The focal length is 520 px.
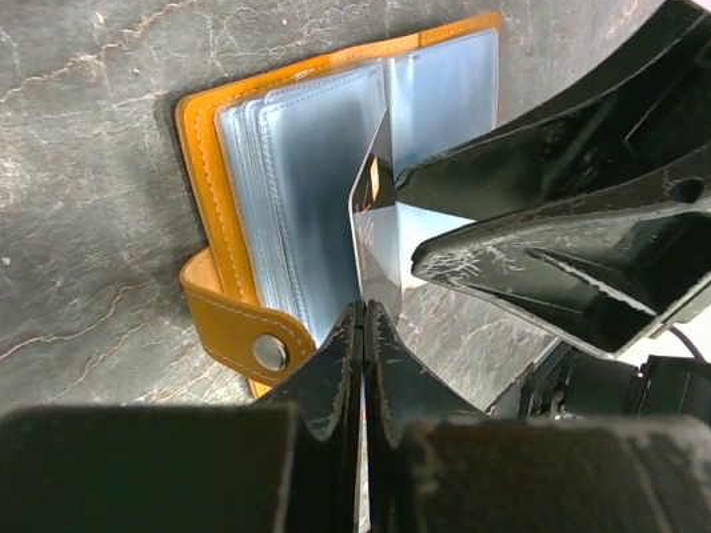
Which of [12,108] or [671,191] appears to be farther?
[671,191]

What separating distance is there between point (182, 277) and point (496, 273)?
97mm

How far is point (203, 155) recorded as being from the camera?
5.27 inches

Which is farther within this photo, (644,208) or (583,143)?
(583,143)

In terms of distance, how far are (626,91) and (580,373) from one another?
35.8 cm

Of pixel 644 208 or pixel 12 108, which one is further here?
pixel 644 208

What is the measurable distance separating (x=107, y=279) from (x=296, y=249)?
54 mm

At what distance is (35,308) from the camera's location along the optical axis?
117 millimetres

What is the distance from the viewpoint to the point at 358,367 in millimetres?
100

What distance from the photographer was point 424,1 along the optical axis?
20.2 centimetres

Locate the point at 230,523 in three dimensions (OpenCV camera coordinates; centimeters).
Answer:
(-0.7, 1.5, 3.0)

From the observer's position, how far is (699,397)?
40.4cm

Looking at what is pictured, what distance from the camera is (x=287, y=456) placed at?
0.033 meters

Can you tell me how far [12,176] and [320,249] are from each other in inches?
3.44

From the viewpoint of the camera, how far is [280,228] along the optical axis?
155 mm

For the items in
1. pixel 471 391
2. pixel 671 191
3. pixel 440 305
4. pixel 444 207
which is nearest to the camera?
pixel 671 191

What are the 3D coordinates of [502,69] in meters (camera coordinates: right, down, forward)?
(0.077, -0.104, 0.270)

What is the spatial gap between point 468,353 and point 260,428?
300 millimetres

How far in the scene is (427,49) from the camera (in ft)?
0.649

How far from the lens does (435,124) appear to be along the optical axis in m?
0.212

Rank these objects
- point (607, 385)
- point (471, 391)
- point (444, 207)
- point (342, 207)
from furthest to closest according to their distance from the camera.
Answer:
1. point (607, 385)
2. point (471, 391)
3. point (444, 207)
4. point (342, 207)

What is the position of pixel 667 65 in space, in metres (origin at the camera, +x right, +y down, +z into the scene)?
(0.104, -0.067, 0.167)

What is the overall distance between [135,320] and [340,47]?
0.107 meters
